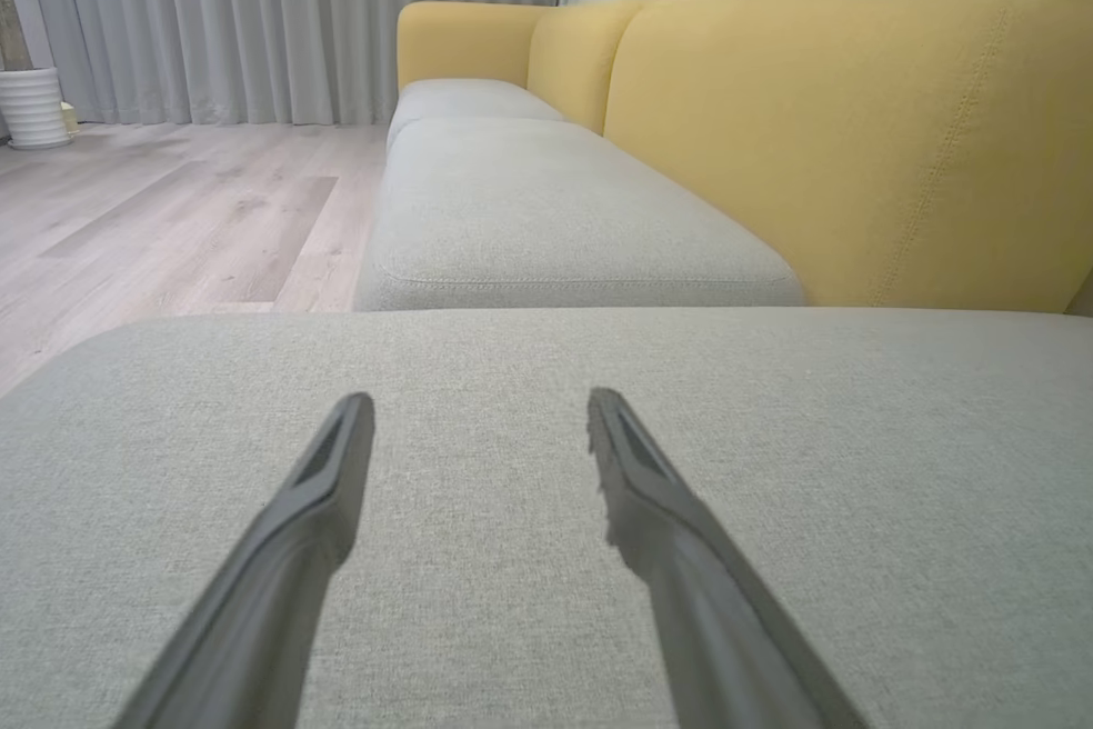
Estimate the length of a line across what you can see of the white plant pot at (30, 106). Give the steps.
Real span: about 27.9 cm
Edge pixels: (2, 112), (61, 100)
Apparent span = sqrt((61 - 2)^2 + (112 - 100)^2) = 60 px
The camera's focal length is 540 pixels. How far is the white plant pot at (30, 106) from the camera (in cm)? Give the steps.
Distance = focal length * real span / apparent span = 540 * 27.9 / 60 = 251.1 cm
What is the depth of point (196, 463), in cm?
29.2
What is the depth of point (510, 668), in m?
0.20
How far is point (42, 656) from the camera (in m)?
0.20
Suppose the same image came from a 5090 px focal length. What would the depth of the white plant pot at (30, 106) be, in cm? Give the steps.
Distance = focal length * real span / apparent span = 5090 * 27.9 / 60 = 2366.8 cm
